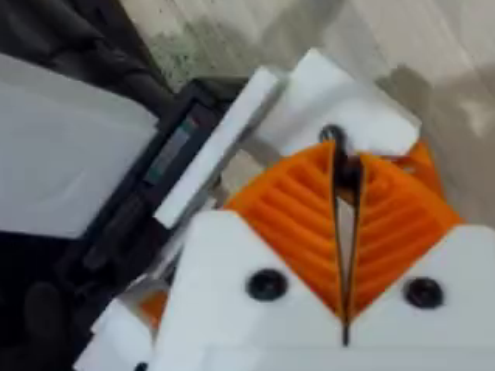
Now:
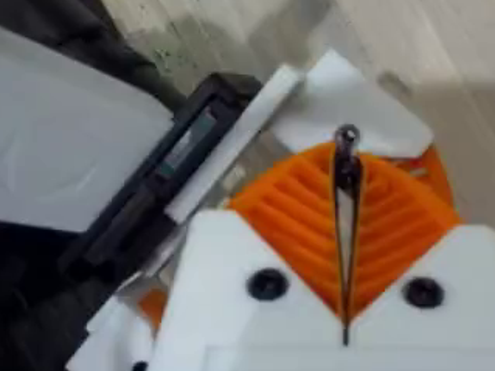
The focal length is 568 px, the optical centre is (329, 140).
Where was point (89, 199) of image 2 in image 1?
[77, 209]
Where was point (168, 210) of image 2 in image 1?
[156, 214]
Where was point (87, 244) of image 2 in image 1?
[85, 249]
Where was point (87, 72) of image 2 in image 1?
[65, 86]
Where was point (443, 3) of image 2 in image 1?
out of view
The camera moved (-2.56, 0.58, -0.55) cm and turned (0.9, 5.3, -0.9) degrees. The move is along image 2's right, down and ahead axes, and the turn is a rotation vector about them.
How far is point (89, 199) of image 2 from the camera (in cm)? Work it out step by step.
In image 1: (77, 209)
Lens distortion: small
Corrected for the turn = (77, 209) rotated by (-0.9, -5.3, 0.9) degrees = (9, 217)
Parallax in x = 9 − 89 = -80 px
Pixels from centre = 9 − 329 = -320 px
Depth = (focal length × move right − pixels from centre × move ahead) ÷ parallax = (568 × (-2.56) − (-320) × (-0.55)) ÷ (-80) = (-1454.08 − 176) ÷ (-80) = -1630.08 ÷ (-80) = 20.4 cm
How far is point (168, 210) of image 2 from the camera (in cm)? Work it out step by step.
In image 1: (156, 214)
Lens distortion: small
Corrected for the turn = (156, 214) rotated by (-0.9, -5.3, 0.9) degrees = (95, 222)
Parallax in x = 95 − 168 = -73 px
Pixels from centre = 95 − 329 = -234 px
Depth = (focal length × move right − pixels from centre × move ahead) ÷ parallax = (568 × (-2.56) − (-234) × (-0.55)) ÷ (-73) = (-1454.08 − 128.7) ÷ (-73) = -1582.78 ÷ (-73) = 21.7 cm
